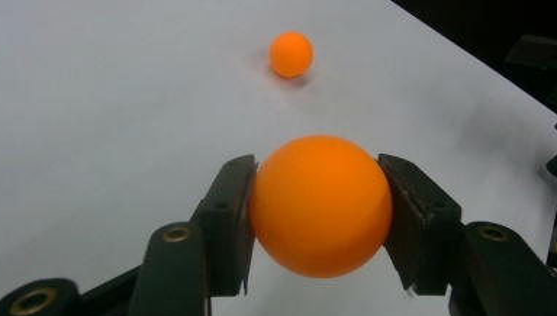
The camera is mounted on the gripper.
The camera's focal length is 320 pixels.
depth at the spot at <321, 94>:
300 millimeters
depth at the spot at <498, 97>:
402 millimeters
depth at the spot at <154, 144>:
217 millimeters
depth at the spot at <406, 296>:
203 millimeters
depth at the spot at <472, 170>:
301 millimeters
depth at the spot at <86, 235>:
171 millimeters
